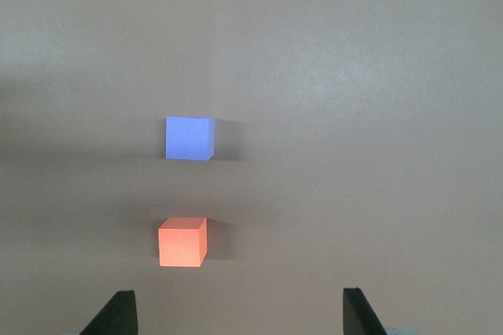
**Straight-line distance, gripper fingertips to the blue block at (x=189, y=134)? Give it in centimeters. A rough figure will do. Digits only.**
36

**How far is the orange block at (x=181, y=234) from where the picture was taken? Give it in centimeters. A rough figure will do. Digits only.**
53

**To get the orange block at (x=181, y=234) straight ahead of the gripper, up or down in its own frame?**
down

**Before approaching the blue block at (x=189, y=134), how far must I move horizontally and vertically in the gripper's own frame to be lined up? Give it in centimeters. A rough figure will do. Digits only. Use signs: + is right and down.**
-9, -7

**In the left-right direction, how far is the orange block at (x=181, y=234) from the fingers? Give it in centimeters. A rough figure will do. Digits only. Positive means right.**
-11

